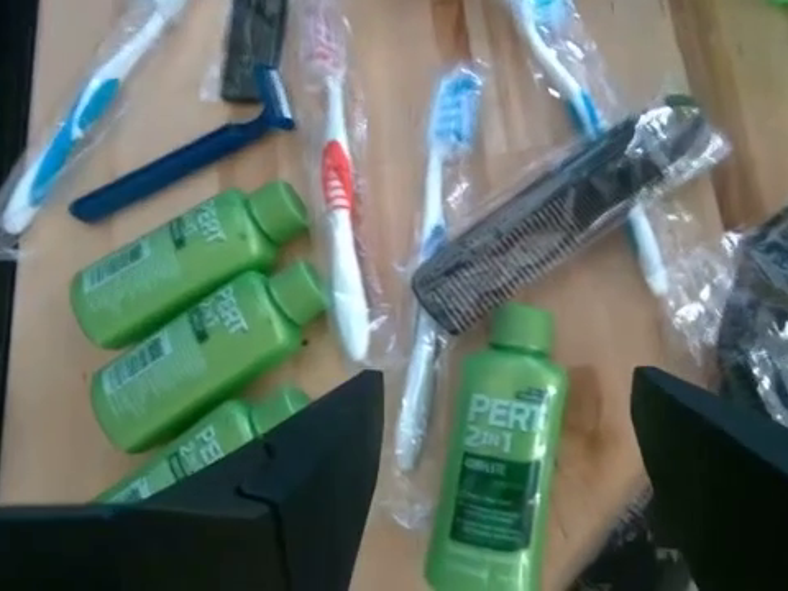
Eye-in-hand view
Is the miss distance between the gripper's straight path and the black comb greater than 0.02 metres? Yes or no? Yes.
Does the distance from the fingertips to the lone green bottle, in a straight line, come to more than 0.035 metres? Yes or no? Yes.
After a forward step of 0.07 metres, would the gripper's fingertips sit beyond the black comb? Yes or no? No.
